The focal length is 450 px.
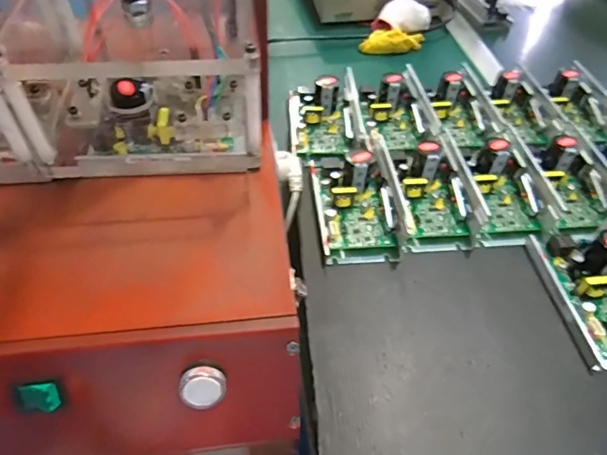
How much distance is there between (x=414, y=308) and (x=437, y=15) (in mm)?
726

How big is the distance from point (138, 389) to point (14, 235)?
0.141 meters

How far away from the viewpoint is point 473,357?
14.60 inches

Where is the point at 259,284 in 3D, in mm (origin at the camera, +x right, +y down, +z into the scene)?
(-31, 40, 309)

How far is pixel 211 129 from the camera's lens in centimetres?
34.7

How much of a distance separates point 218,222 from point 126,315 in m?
0.095

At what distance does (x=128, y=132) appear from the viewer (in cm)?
35.5

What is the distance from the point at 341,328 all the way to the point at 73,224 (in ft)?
0.740

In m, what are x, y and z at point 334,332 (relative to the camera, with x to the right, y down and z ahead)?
(0.026, 0.089, 0.379)

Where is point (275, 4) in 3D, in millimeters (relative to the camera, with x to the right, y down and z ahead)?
(-64, -508, 1019)

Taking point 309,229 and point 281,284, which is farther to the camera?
point 309,229

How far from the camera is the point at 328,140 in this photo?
0.519m

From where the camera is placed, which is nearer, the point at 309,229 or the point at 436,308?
the point at 436,308

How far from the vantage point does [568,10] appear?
111.8cm

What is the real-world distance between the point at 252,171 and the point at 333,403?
0.195m

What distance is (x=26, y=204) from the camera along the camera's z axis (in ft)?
1.108

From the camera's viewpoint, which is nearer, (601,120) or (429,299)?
(429,299)

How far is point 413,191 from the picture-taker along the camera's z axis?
454 millimetres

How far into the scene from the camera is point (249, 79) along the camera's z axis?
27.4 centimetres

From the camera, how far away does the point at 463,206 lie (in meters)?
0.436

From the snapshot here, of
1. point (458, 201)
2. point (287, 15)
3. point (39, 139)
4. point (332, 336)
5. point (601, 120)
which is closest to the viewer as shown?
point (39, 139)

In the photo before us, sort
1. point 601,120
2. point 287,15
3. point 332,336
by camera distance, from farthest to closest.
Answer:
1. point 287,15
2. point 601,120
3. point 332,336

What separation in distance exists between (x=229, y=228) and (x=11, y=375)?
16.4 cm
